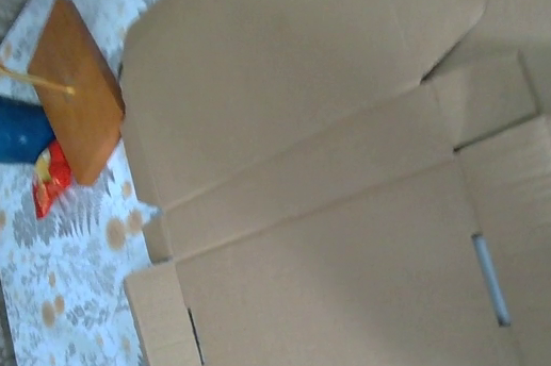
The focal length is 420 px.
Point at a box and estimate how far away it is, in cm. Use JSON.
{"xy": [292, 136], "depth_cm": 33.4}
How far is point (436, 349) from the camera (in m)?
0.276
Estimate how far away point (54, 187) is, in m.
0.521
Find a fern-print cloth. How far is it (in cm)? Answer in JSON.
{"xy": [65, 264], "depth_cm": 56.4}
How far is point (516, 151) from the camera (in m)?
0.241
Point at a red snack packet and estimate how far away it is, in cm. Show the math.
Position in the image: (53, 172)
Endpoints: (46, 214), (58, 145)
Size in the image = √((58 - 46)² + (214 - 145)²) = 70 px
Actual size ≈ 9.1 cm
Depth = focal length · actual size / size in the image = 420 · 9.1 / 70 = 54.6 cm
